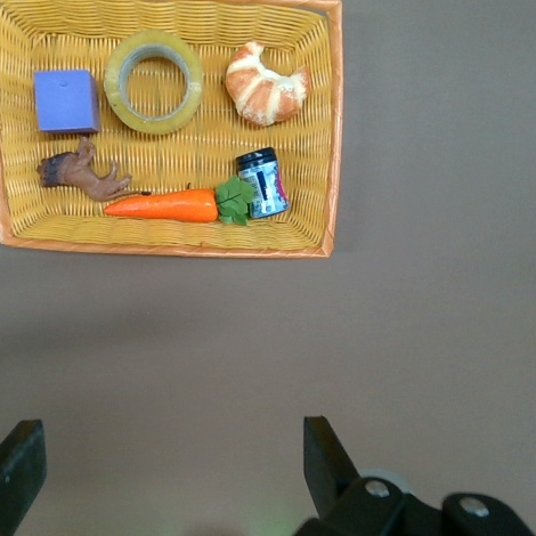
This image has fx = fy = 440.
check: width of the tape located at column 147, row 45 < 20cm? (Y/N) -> Y
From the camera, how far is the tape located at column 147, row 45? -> 48.9cm from the camera.
